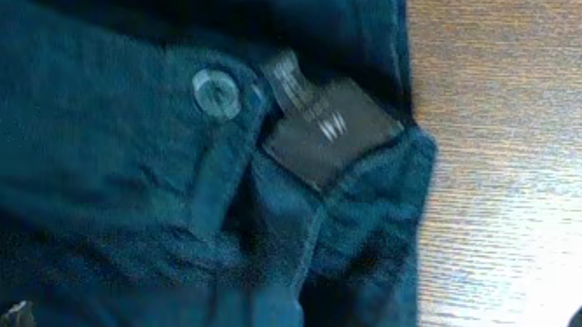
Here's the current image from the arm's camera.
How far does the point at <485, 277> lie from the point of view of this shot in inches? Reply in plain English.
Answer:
In this image, the depth of the point at <485, 277> is roughly 10.3 inches.
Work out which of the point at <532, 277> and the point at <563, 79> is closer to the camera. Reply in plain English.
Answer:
Checking the point at <532, 277> against the point at <563, 79>, the one with less depth is the point at <563, 79>.
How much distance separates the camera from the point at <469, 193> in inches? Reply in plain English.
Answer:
The point at <469, 193> appears at a camera distance of 9.8 inches.
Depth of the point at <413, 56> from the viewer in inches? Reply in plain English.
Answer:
Along the camera's viewing axis, the point at <413, 56> is 9.1 inches out.
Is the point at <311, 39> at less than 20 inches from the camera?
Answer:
Yes
